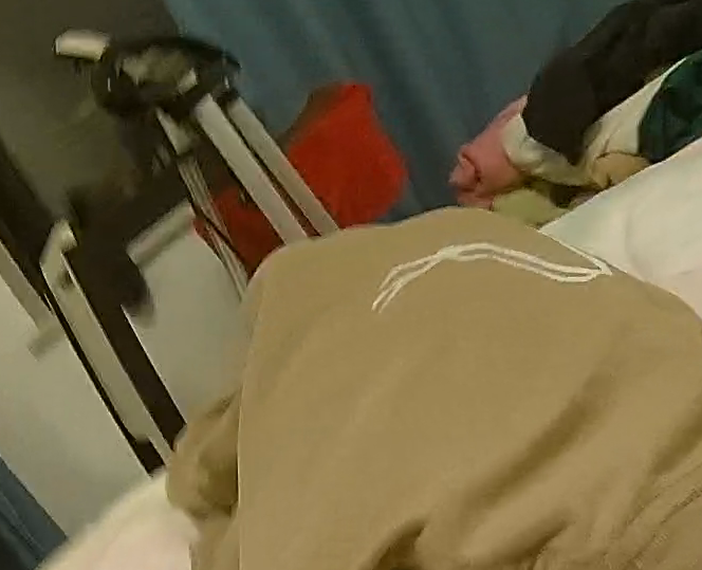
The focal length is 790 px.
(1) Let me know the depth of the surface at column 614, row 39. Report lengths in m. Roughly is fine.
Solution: 1.27
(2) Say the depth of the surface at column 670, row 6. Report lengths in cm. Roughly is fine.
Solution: 126
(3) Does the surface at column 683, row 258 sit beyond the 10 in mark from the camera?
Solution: yes
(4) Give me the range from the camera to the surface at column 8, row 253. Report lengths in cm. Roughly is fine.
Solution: 205
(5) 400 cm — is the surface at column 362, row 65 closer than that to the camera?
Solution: yes
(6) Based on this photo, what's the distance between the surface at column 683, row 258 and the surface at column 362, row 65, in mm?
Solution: 1469
